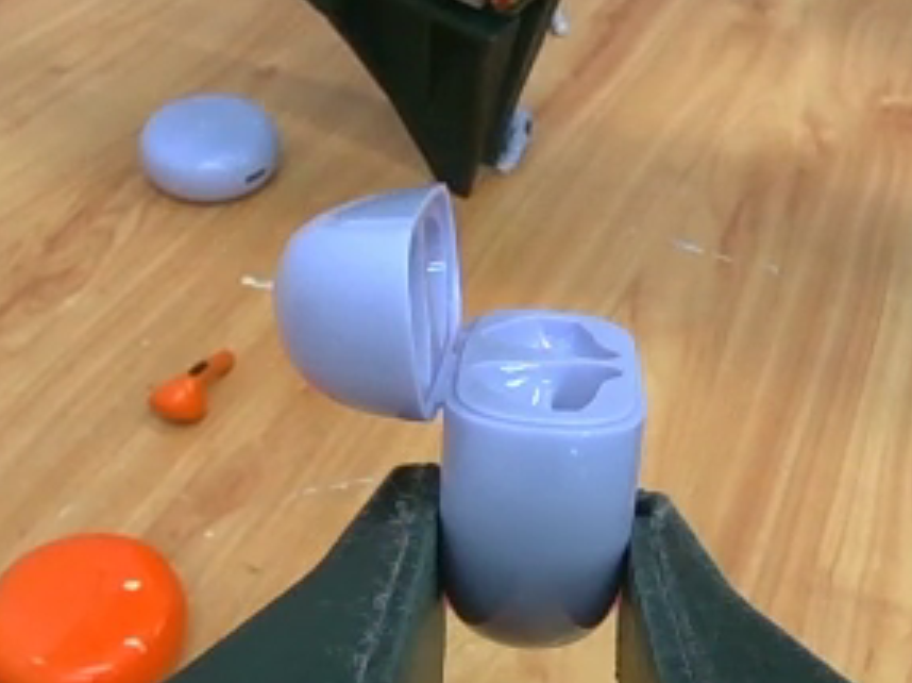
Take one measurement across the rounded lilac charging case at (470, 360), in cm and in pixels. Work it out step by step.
Actual span ~ 4.8 cm
Edge pixels: (365, 198), (616, 587)
Span in pixels = sqrt((616 - 365)**2 + (587 - 198)**2) = 463 px
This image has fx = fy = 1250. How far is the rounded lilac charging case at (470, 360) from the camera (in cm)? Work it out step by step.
Depth = focal length * actual span / span in pixels = 1250 * 4.8 / 463 = 13.0 cm
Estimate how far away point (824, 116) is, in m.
0.52
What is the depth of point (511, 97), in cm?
44.3
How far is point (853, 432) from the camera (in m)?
0.39
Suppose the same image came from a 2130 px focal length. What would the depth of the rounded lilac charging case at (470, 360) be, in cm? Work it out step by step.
Depth = focal length * actual span / span in pixels = 2130 * 4.8 / 463 = 22.1 cm
